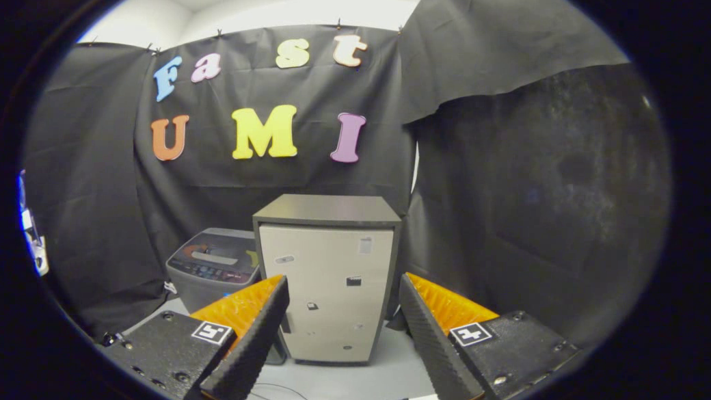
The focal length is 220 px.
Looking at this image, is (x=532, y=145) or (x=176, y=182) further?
(x=176, y=182)

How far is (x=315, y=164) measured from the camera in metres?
0.977

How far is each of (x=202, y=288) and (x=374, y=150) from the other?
0.941 meters

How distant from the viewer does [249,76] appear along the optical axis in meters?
0.802

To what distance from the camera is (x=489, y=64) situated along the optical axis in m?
0.424

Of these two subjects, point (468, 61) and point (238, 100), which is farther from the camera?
point (238, 100)

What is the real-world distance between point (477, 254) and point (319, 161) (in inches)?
31.03

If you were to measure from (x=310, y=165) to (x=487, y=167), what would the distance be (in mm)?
730

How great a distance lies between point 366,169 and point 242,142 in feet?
1.964

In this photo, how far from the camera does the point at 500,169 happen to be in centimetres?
55.2

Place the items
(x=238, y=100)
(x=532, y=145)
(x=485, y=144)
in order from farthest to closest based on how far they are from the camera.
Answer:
(x=238, y=100)
(x=485, y=144)
(x=532, y=145)

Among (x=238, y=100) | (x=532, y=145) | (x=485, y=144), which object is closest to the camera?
(x=532, y=145)

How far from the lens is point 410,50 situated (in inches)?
30.90

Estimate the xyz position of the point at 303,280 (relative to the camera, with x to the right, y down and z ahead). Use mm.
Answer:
(-109, 196, 426)

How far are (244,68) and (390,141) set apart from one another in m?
0.844

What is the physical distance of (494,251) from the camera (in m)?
0.592

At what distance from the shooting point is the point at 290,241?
0.410 metres

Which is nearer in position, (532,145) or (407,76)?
(532,145)

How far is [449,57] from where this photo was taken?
0.576 metres

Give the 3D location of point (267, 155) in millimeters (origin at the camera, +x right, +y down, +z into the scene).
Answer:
(-400, -230, 931)

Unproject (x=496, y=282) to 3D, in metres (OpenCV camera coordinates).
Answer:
(0.472, 0.319, 0.572)

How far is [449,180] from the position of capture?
2.633 feet

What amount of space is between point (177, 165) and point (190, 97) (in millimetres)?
423
